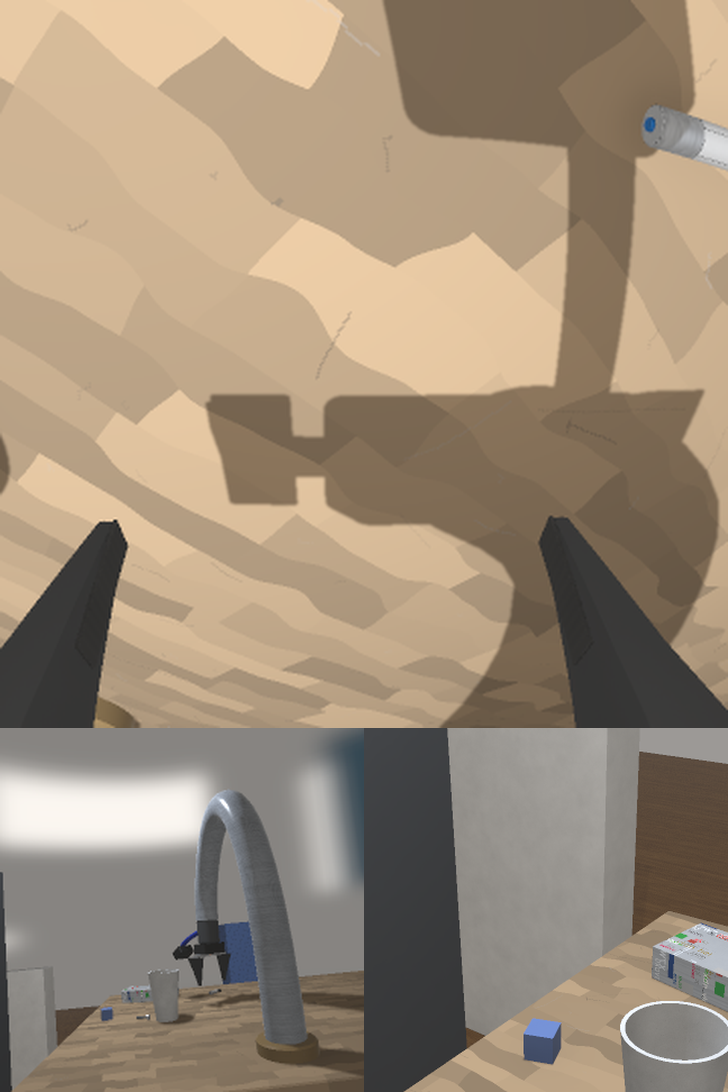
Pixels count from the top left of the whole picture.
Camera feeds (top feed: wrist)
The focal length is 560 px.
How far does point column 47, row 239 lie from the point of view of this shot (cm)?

12.7 cm

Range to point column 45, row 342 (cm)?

14.5 cm

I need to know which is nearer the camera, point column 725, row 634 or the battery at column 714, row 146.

The battery at column 714, row 146

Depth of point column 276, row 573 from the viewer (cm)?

21.0 cm

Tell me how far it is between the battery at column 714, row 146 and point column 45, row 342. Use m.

0.186 m

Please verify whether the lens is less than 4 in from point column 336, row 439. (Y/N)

N

